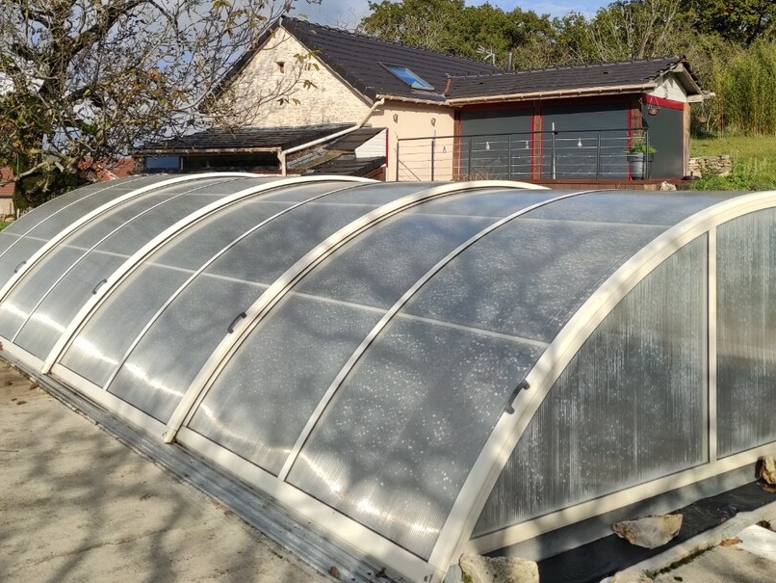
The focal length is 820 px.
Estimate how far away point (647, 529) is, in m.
4.277
